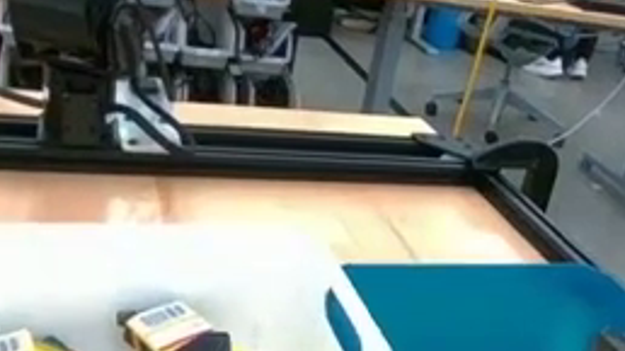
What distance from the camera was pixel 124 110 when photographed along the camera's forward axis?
65.0cm

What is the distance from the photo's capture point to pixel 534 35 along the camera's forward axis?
3.526 metres

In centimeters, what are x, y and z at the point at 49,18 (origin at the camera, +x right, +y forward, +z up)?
(-19.0, 58.1, 11.3)

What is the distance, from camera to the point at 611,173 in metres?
3.225

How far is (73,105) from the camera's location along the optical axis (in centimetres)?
62.8

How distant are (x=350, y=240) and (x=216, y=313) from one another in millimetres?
201

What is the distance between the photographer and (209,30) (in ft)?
7.564

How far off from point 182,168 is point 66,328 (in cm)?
26.8

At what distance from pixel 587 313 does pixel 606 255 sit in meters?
2.328

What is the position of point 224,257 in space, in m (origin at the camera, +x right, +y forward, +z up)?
(-0.047, 0.420, -0.045)

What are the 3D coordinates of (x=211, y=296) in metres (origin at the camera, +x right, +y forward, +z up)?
(-0.054, 0.425, -0.066)

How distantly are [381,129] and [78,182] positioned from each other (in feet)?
1.059

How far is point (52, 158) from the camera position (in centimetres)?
62.3

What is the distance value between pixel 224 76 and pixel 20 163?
1.727 meters

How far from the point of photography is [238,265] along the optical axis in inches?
16.67

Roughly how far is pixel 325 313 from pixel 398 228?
25.0 cm

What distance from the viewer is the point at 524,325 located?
48.0cm

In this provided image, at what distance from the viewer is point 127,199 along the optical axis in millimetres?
606
